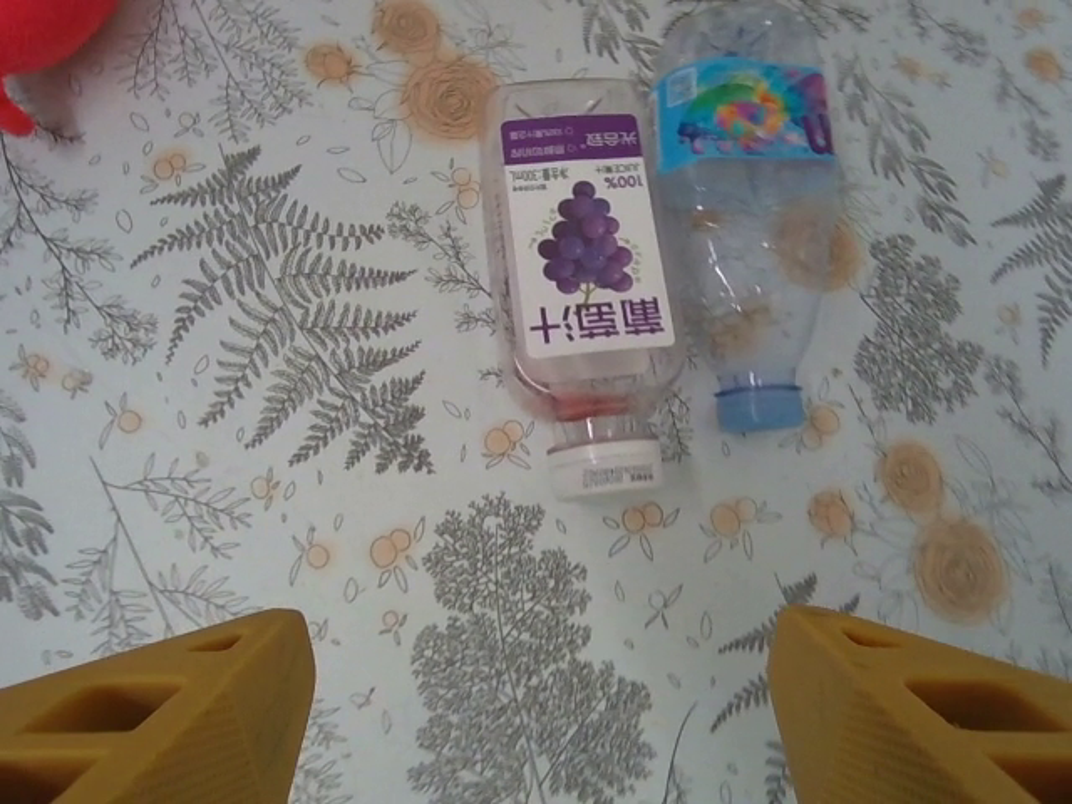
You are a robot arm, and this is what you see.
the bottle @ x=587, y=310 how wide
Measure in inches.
The bottle @ x=587, y=310: about 2.5 inches.
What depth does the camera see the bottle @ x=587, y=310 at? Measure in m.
The camera is 0.231 meters from the bottle @ x=587, y=310.
